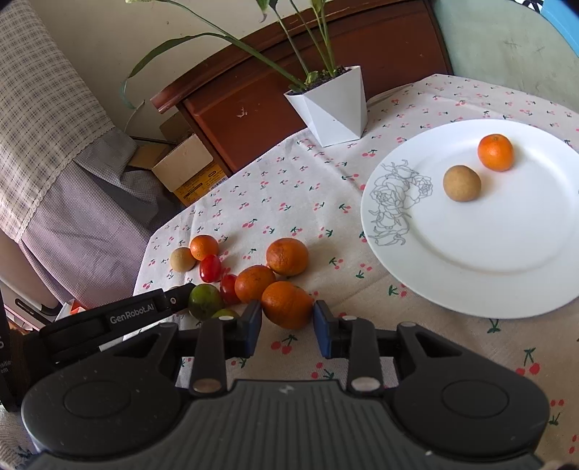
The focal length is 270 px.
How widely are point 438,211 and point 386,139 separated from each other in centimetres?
14.7

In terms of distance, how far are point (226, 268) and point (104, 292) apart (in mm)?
416

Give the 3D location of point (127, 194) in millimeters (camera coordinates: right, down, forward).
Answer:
(-313, -96, 465)

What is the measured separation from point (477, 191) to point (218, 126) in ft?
1.117

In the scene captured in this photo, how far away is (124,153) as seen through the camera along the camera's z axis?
0.494 metres

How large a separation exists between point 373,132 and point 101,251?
1.734ft

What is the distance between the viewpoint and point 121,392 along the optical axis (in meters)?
0.046

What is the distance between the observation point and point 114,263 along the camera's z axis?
475 mm

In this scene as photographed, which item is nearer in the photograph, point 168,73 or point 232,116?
point 232,116

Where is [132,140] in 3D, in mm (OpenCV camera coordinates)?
(-384, -257, 565)

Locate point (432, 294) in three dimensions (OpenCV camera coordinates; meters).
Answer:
(0.079, 0.028, 0.127)

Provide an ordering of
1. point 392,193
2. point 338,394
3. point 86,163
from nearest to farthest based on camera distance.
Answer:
point 338,394
point 392,193
point 86,163

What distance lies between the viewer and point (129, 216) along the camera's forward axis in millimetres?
457

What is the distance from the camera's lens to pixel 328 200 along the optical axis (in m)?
0.250

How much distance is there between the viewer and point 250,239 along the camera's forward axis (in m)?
0.271

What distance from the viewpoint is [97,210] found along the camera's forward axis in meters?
0.423

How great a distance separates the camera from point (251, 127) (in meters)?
0.371

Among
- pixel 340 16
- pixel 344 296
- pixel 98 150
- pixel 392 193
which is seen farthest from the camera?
pixel 98 150

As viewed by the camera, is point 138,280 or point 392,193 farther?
point 138,280

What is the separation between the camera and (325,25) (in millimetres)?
239

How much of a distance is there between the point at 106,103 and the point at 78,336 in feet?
2.691

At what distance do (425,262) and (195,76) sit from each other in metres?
0.344

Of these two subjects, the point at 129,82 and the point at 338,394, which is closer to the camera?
the point at 338,394
